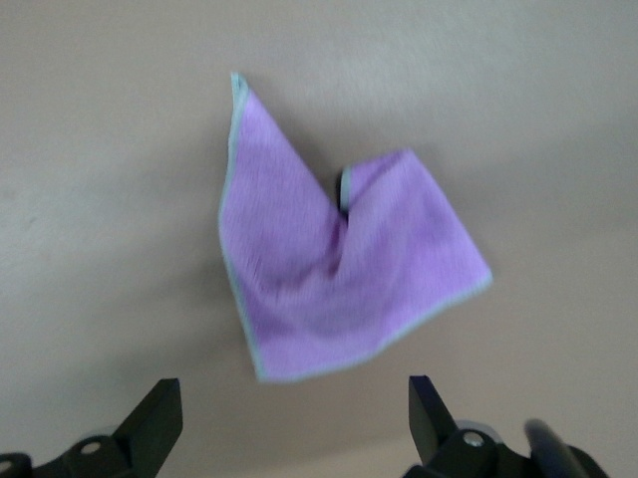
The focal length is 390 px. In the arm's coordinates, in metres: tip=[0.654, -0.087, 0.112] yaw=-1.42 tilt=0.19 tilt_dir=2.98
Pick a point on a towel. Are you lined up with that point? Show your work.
Towel: at (333, 281)
Spot straight below the gripper: (314, 276)
Error right in the image ≈ 0.014 m
Error up in the image ≈ -0.004 m
Image right, in the arm's axes = (cos(yaw), sin(yaw)) = (cos(-1.42), sin(-1.42)) = (0.150, -0.989)
Image up, in the arm's axes = (-sin(yaw), cos(yaw)) = (0.989, 0.150)
Move = error right × image right + error up × image up = 0.014 × (0.150, -0.989) + (-0.004) × (0.989, 0.150) = (-0.002, -0.014) m
Target = tip + move = (0.654, -0.087) + (-0.002, -0.014) = (0.652, -0.101) m
Length of the move = √((-0.002)² + (-0.014)²) = 0.014 m
Lined up (within 0.02 m)? 0.014 < 0.02, so yes
